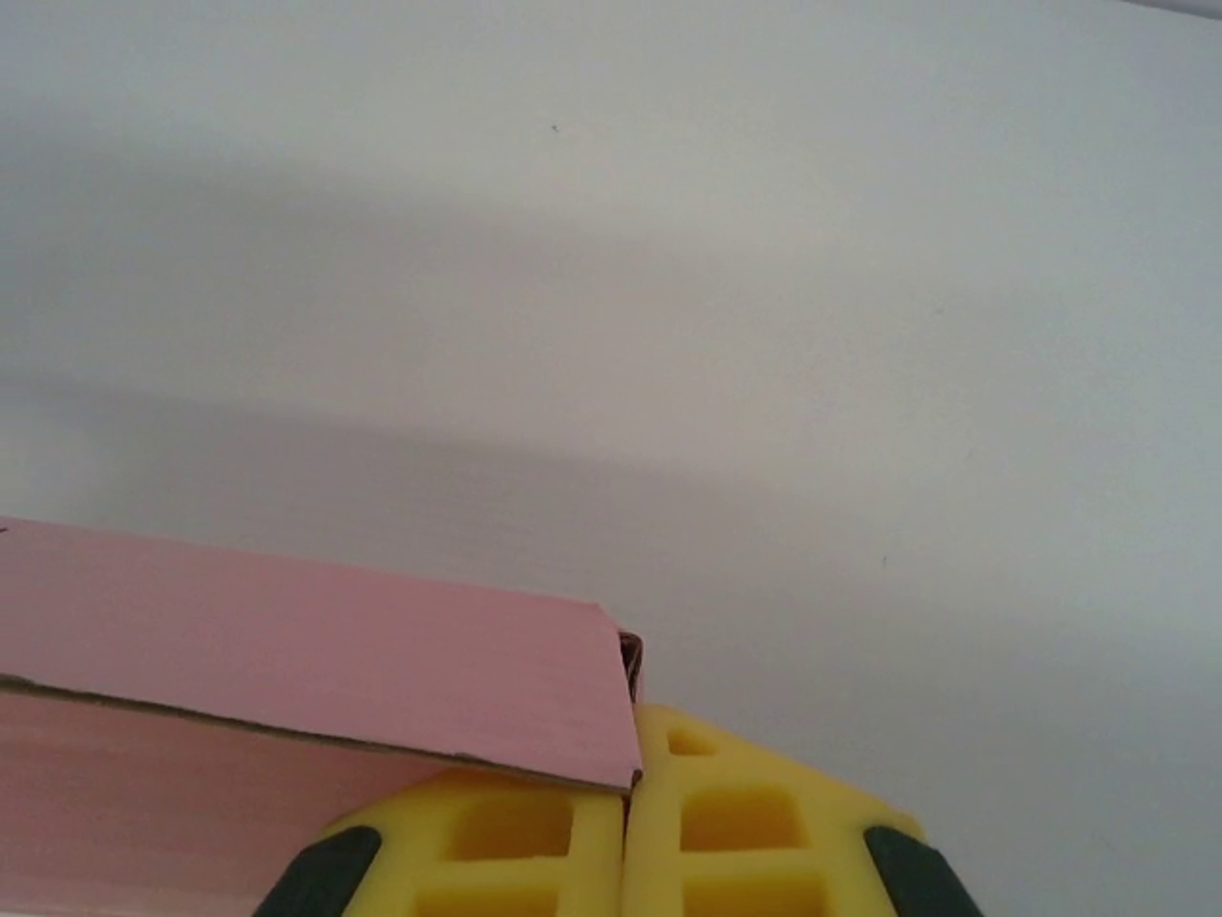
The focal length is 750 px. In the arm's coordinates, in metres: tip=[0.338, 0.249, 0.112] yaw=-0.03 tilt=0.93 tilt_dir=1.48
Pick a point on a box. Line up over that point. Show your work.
Box: pixel (205, 702)
Spot straight below the gripper: (590, 790)
Offset right in the image: about -0.043 m
Offset up in the image: about 0.001 m
Image right, in the arm's axes = (cos(yaw), sin(yaw)) = (cos(-0.03), sin(-0.03)) = (1.000, -0.030)
Image up, in the arm's axes = (-sin(yaw), cos(yaw)) = (0.030, 1.000)
Move = offset right * image right + offset up * image up = -0.043 * (1.000, -0.030) + 0.001 * (0.030, 1.000) = (-0.043, 0.002) m
Goal = tip + move = (0.338, 0.249) + (-0.043, 0.002) = (0.295, 0.251) m
Distance to move = sqrt((-0.043)^2 + 0.002^2) = 0.043 m
Lined up before moving (within 0.02 m)? 0.043 >= 0.02, so no
